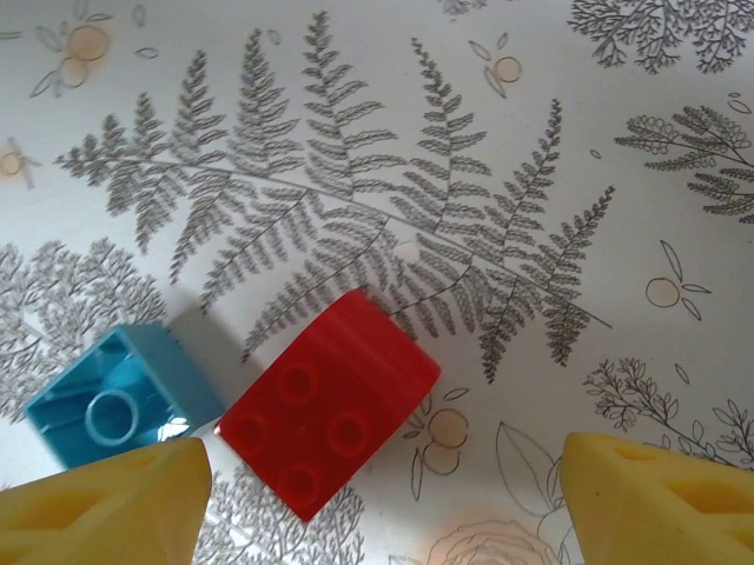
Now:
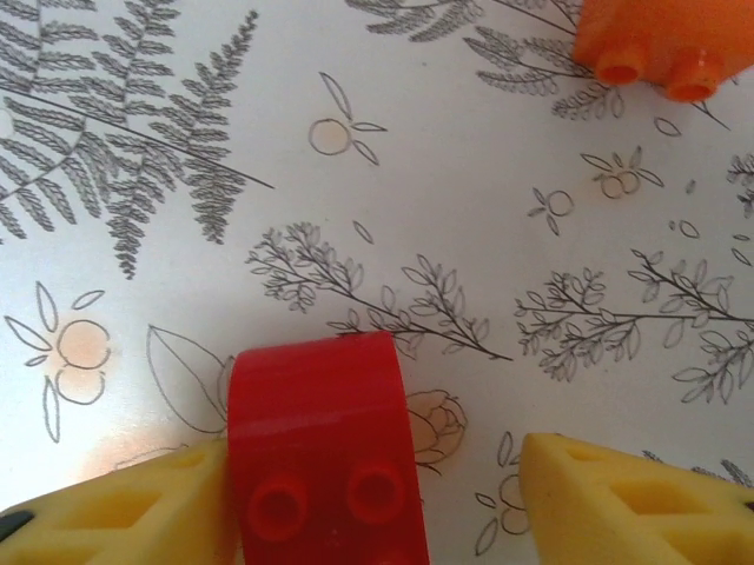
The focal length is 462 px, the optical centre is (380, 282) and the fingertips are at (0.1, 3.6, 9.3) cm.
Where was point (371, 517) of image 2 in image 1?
out of view
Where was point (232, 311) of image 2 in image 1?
[567, 421]
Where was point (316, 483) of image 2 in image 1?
out of view
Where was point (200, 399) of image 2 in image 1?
[532, 487]
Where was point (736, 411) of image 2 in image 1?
out of view
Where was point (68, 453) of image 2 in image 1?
[423, 512]
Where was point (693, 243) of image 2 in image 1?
out of view
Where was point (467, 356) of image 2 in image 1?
out of view
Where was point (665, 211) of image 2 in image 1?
out of view
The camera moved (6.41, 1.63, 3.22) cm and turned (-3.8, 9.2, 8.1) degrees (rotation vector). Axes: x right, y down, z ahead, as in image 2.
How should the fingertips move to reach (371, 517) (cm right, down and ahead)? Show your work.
In image 1: out of view, so can't triangulate
Depth: about 7.5 cm
Right of the camera = (x - centre x) * depth / focal length = (371 - 380) * 7.5 / 462 = -0.1 cm
Down from the camera = (y - centre y) * depth / focal length = (517 - 282) * 7.5 / 462 = 3.8 cm
From the fingertips = (right, down, depth) - fingertips = (-0.1, 3.8, 7.5) - (0.1, 3.6, 9.3) = (-0.2, 0.2, -1.8) cm
Would the fingertips close on that exact spot? yes
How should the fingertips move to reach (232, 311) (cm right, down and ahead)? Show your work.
In image 1: (567, 421)
Lens distortion: small
Corrected for the turn = (567, 421) rotated by (3.8, -9.2, -8.1) degrees = (497, 361)
Disparity in x = 497 - 232 = 265 px
Pixels from centre = 497 - 380 = 117 px
Depth = (focal length * move right - pixels from centre * move ahead) / disparity = (462 * 6.41 - 117 * 3.22) / 265 = (2961.42 - 376.74) / 265 = 2584.68 / 265 = 9.8 cm
Right of the camera = (x - centre x) * depth / focal length = (232 - 380) * 9.8 / 462 = -3.1 cm
Down from the camera = (y - centre y) * depth / focal length = (311 - 282) * 9.8 / 462 = 0.6 cm
From the fingertips = (right, down, depth) - fingertips = (-3.1, 0.6, 9.8) - (0.1, 3.6, 9.3) = (-3.2, -3.0, 0.5) cm
Would the fingertips close on that exact spot? no
